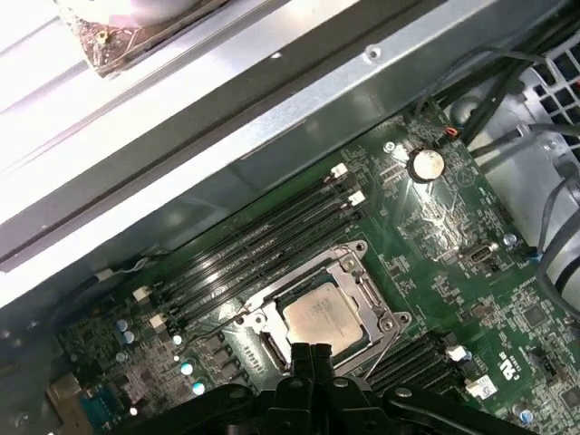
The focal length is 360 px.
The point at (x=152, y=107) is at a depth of 27.2 centimetres.
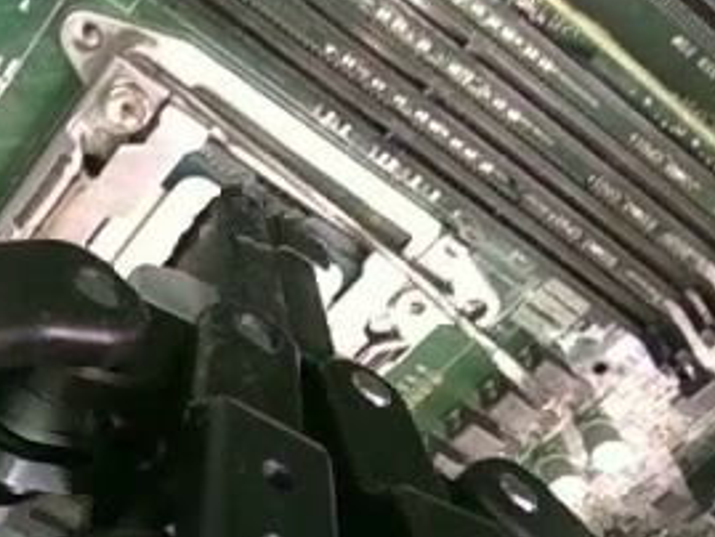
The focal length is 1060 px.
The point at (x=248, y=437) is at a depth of 9.4 centimetres.
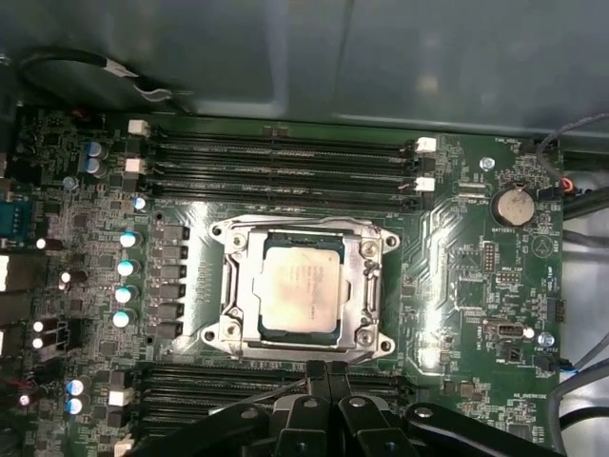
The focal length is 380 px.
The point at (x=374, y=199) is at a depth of 20.4 centimetres.
